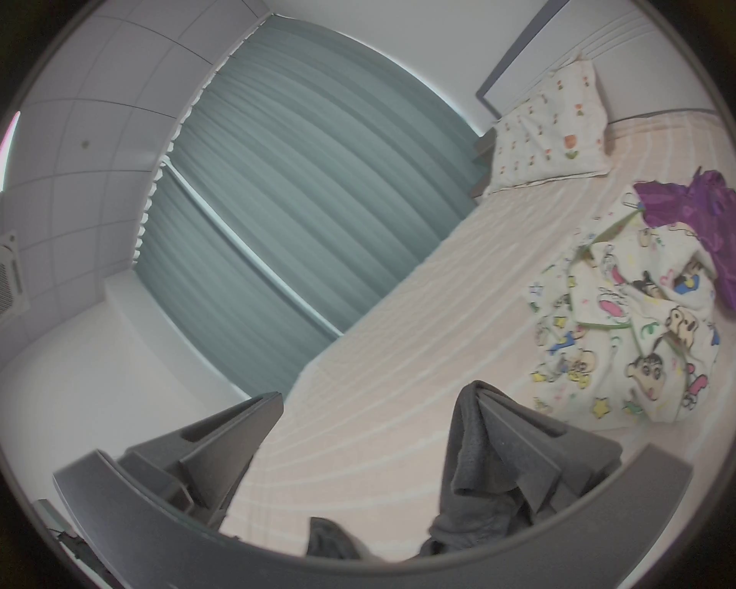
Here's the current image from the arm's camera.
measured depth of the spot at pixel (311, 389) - 91.8 centimetres.
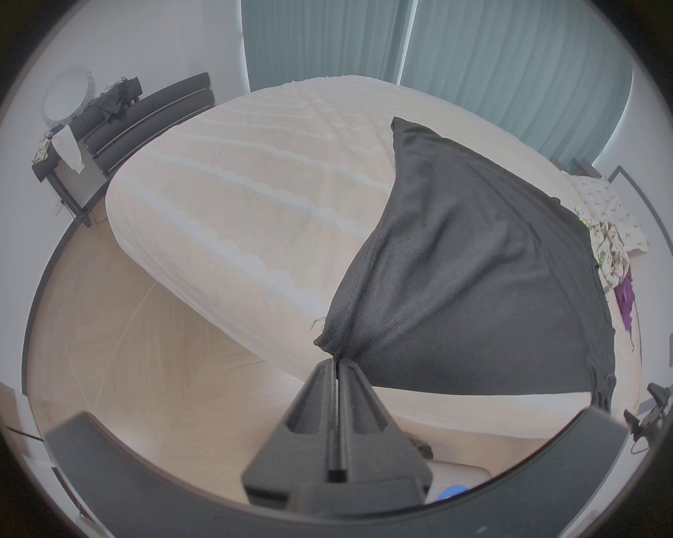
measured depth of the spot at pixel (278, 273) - 13.6 centimetres.
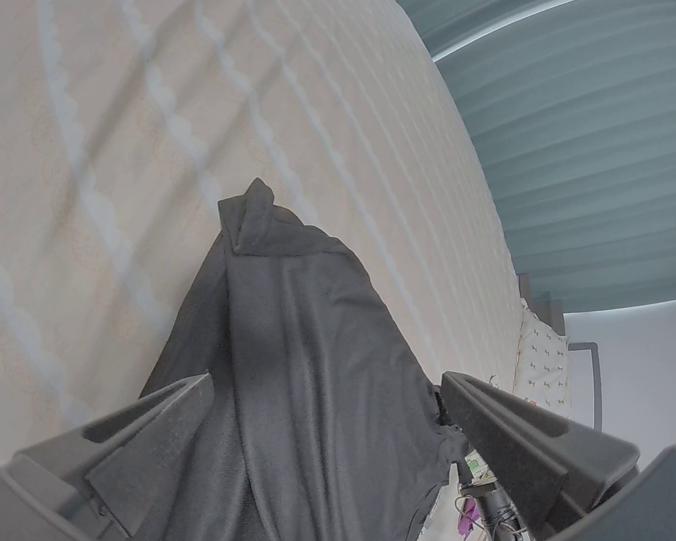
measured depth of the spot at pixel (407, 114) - 44.3 centimetres.
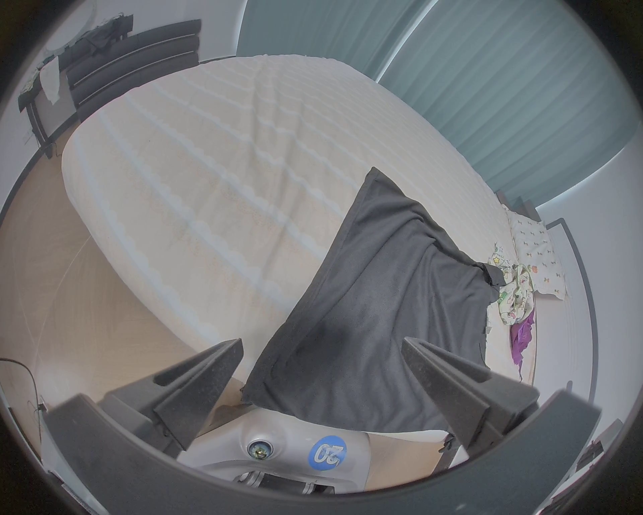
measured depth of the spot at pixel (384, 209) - 28.6 centimetres.
